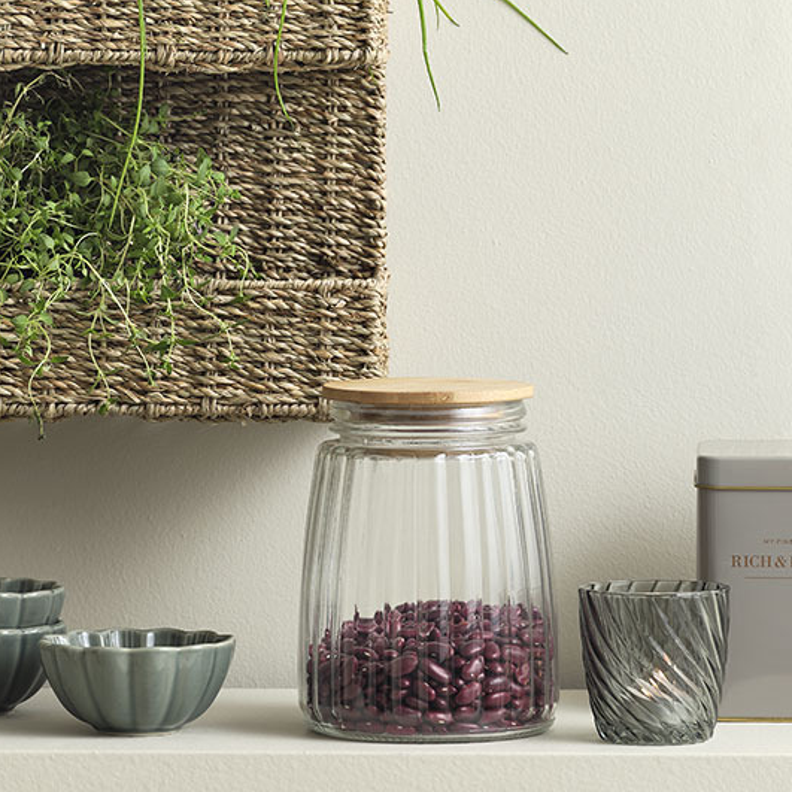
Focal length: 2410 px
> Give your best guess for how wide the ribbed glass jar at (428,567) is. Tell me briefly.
Around 0.15 m, I'd say.
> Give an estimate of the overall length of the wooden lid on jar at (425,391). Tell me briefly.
0.13 m end to end.
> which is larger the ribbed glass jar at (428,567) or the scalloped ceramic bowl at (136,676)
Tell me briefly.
That would be the ribbed glass jar.
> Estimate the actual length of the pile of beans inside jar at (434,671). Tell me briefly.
It's about 0.14 m long.
